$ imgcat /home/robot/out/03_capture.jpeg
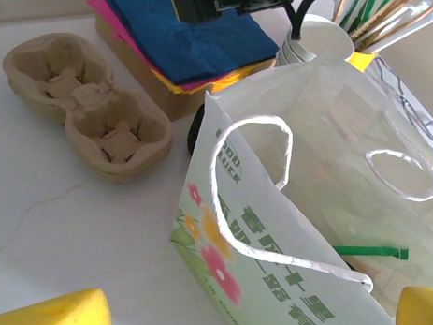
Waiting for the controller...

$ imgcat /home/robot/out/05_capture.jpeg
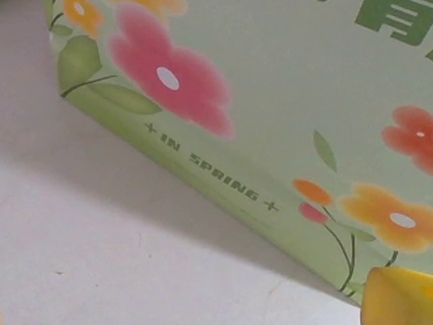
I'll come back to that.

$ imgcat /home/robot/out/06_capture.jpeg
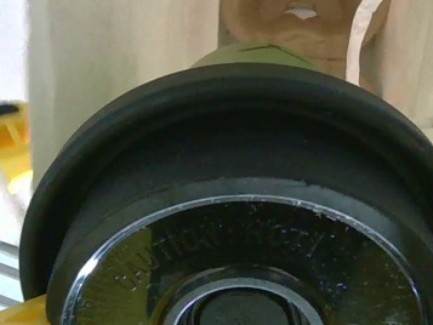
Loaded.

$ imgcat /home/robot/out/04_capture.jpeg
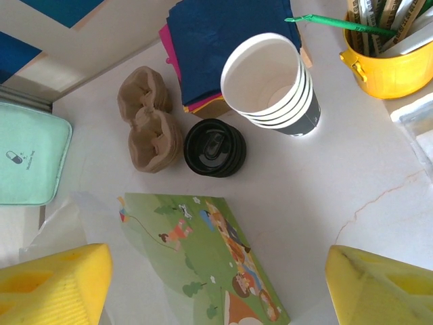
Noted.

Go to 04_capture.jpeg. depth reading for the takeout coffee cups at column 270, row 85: 35.8 cm
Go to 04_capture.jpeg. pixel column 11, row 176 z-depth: 66.7 cm
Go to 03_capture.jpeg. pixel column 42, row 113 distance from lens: 44.1 cm
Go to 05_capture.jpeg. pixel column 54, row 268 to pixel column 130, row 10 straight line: 14.0 cm
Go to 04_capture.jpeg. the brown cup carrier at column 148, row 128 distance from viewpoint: 51.0 cm
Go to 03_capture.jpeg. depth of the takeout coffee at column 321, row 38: 46.2 cm
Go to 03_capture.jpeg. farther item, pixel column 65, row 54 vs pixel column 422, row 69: Pixel column 422, row 69
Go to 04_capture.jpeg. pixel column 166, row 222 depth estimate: 30.3 cm
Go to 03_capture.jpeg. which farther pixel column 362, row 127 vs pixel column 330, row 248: Pixel column 362, row 127
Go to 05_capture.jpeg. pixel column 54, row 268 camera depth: 26.5 cm
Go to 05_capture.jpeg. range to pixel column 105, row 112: 28.8 cm
